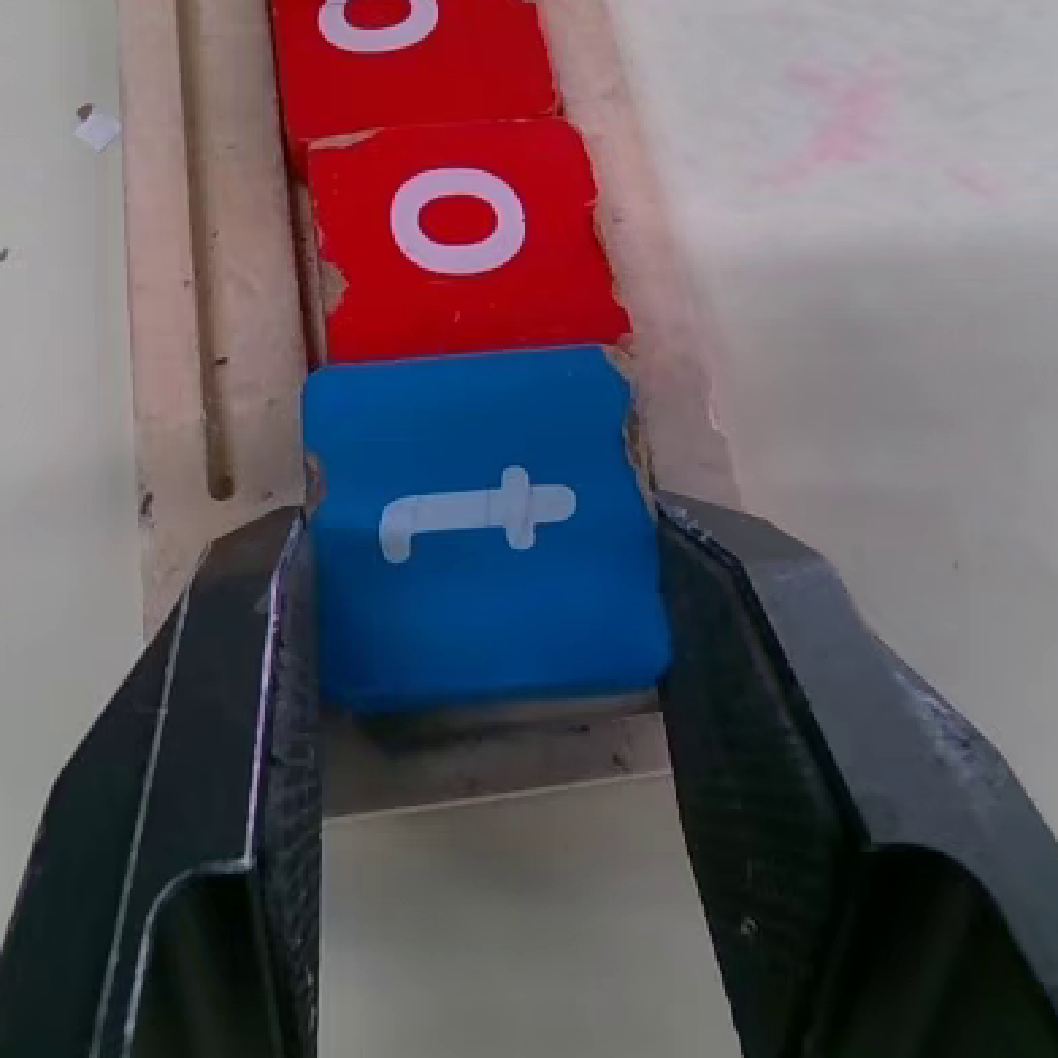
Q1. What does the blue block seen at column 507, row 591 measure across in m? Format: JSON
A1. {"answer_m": 0.029}

